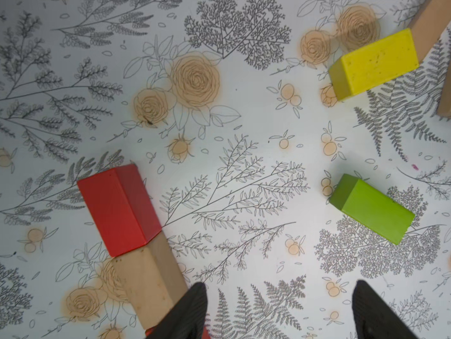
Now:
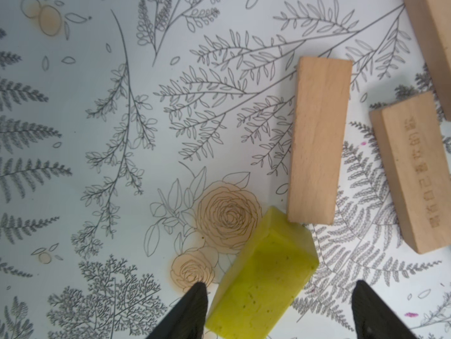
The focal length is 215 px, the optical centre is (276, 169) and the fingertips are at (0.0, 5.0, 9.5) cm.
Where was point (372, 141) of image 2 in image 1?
[450, 45]
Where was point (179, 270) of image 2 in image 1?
[308, 40]
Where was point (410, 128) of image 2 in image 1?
out of view
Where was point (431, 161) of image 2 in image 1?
out of view
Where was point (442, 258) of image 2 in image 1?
[447, 140]
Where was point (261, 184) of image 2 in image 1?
[388, 25]
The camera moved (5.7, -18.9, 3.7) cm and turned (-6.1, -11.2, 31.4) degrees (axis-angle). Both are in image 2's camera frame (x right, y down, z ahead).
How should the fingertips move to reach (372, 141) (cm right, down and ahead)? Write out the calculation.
Same point in image 1: (450, 45)
Lens distortion: small
Corrected for the turn = (450, 45) rotated by (6.1, 11.2, -31.4) degrees = (422, -122)
Shift in y = -122 − 141 = -263 px
Pixels from centre = -122 − 169 = -291 px
Depth = (focal length × move down − pixels from centre × move ahead) / shift = (215 × (-18.9) − (-291) × 3.7) / (-263) = (-4063.5 − (-1076.7)) / (-263) = -2986.8 / (-263) = 11.4 cm
Right of the camera = (x − centre x) × depth / focal length = (372 − 276) × 11.4 / 215 = 5.1 cm
Down from the camera = (y − centre y) × depth / focal length = (141 − 169) × 11.4 / 215 = -1.5 cm
Offset = (right, down, depth) − fingertips = (5.1, -1.5, 11.4) − (0.0, 5.0, 9.5) = (5.1, -6.5, 1.9) cm
Would closing now pinch that exact spot? no
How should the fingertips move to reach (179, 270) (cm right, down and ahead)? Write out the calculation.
Same point in image 1: (308, 40)
Lens distortion: small
Corrected for the turn = (308, 40) rotated by (6.1, 11.2, -31.4) degrees = (268, -4)
Shift in y = -4 − 270 = -274 px
Pixels from centre = -4 − 169 = -173 px
Depth = (focal length × move down − pixels from centre × move ahead) / shift = (215 × (-18.9) − (-173) × 3.7) / (-274) = (-4063.5 − (-640.1)) / (-274) = -3423.4 / (-274) = 12.5 cm
Right of the camera ≈ -5.7 cm
Down from the camera ≈ 5.5 cm
Offset = (right, down, depth) − fingertips = (-5.7, 5.5, 12.5) − (0.0, 5.0, 9.5) = (-5.7, 0.5, 3.0) cm
Would closing now pinch that exact spot? no
